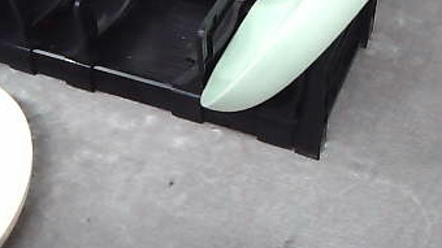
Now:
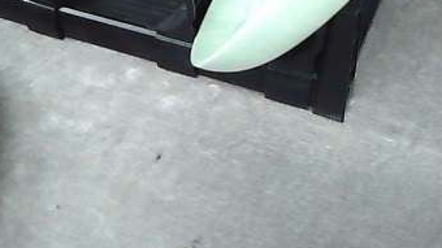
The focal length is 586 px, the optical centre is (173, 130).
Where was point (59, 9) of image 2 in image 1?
[94, 67]
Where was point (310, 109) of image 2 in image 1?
[292, 149]
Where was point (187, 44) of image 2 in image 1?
[196, 96]
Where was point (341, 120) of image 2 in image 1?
[317, 158]
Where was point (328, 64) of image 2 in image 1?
[306, 110]
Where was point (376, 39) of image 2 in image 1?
[345, 99]
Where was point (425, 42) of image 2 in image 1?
[383, 102]
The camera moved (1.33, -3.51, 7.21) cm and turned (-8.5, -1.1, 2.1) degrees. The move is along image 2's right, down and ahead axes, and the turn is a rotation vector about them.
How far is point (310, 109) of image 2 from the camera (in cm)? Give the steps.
Same point in image 1: (292, 149)
Lens distortion: small
Corrected for the turn = (292, 149) rotated by (8.5, 1.1, -2.1) degrees = (304, 57)
Disparity in y = 57 - 109 = -52 px
Pixels from centre = 57 - 130 = -73 px
Depth = (focal length * move down - pixels from centre * move ahead) / disparity = (586 * (-3.51) - (-73) * 7.21) / (-52) = (-2056.86 - (-526.33)) / (-52) = -1530.53 / (-52) = 29.4 cm
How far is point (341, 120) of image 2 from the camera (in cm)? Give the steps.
Same point in image 1: (317, 158)
Lens distortion: small
Corrected for the turn = (317, 158) rotated by (8.5, 1.1, -2.1) degrees = (329, 65)
Disparity in y = 65 - 120 = -55 px
Pixels from centre = 65 - 130 = -65 px
Depth = (focal length * move down - pixels from centre * move ahead) / disparity = (586 * (-3.51) - (-65) * 7.21) / (-55) = (-2056.86 - (-468.65)) / (-55) = -1588.21 / (-55) = 28.9 cm
